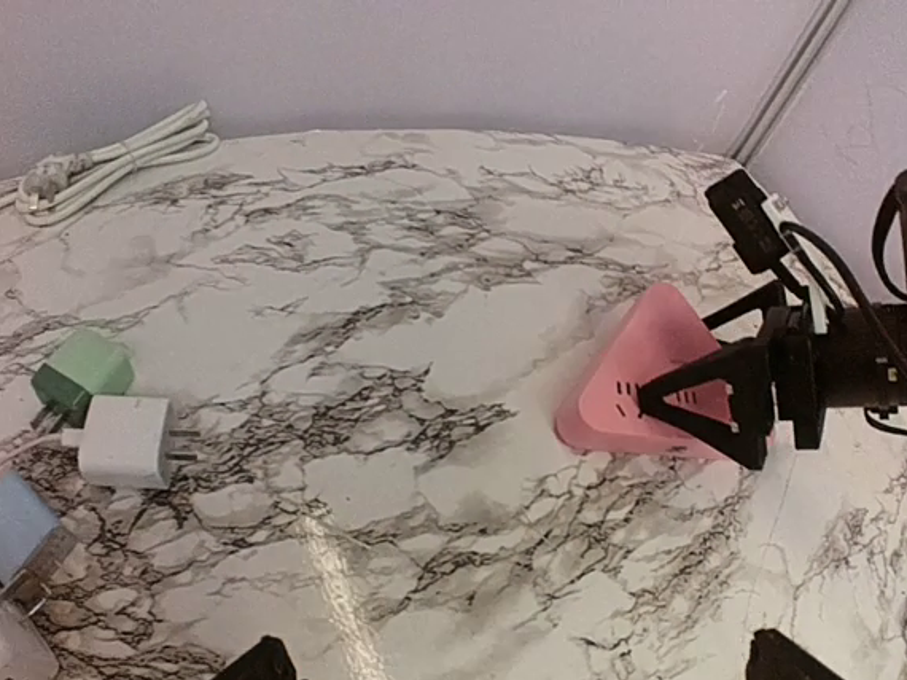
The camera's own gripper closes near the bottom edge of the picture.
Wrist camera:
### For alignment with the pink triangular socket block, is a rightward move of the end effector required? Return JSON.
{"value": true}

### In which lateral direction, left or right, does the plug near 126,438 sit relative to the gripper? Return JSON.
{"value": "left"}

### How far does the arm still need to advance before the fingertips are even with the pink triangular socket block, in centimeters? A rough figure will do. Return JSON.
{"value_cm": 25}

